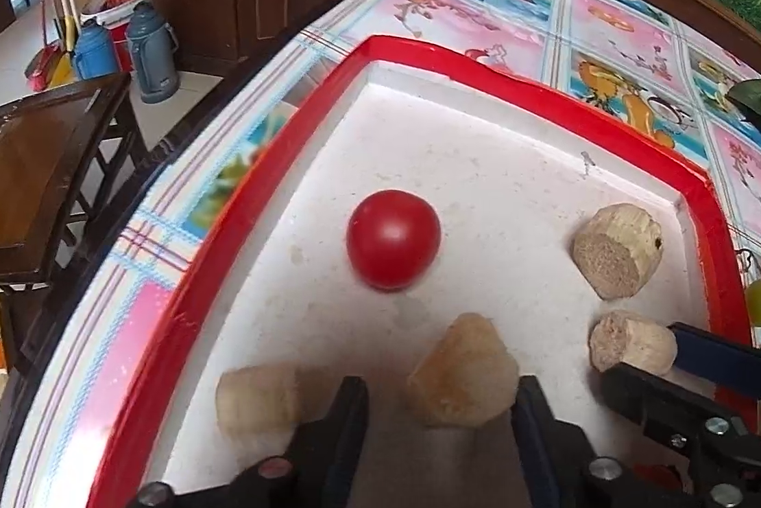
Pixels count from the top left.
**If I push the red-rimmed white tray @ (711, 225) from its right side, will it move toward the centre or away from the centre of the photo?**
Toward the centre.

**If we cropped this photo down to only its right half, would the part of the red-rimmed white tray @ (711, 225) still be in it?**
Yes.

